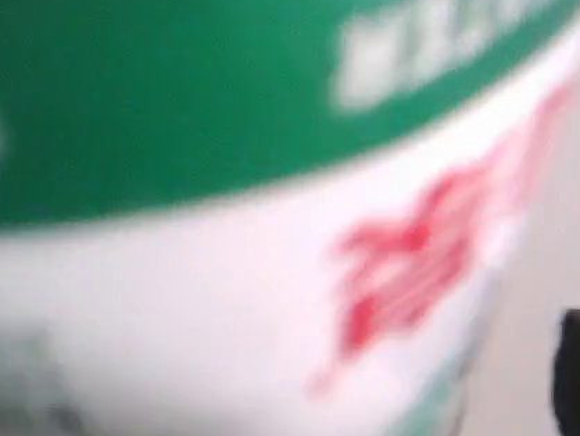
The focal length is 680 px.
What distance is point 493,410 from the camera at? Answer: I'd estimate 57.8 cm.
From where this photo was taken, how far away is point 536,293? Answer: The camera is 50.8 cm from point 536,293.
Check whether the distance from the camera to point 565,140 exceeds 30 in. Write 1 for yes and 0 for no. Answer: 0
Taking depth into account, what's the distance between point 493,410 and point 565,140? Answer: Just about 24.9 cm.
